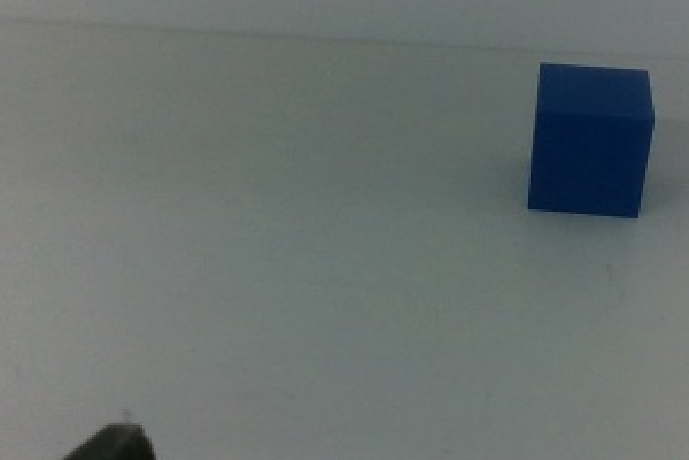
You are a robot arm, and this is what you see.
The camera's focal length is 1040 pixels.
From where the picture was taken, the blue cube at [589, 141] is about 448 mm away.
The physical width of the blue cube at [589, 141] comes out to 49 mm.
